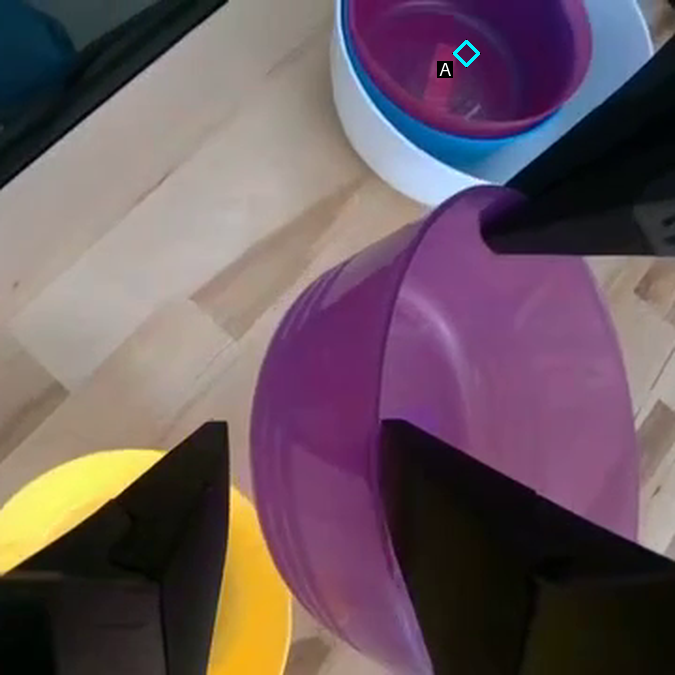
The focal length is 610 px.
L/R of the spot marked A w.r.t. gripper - right
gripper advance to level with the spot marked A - 0.276 m
